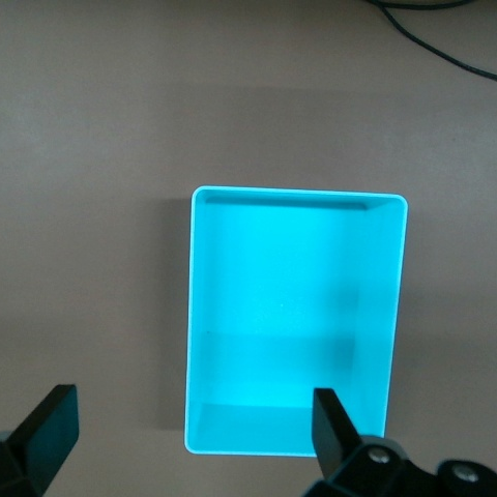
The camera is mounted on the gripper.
Measured left/right from the fingertips, the turquoise bin at <294, 321> sits 112 mm right.
The turquoise bin at <294, 321> is at a depth of 564 mm.
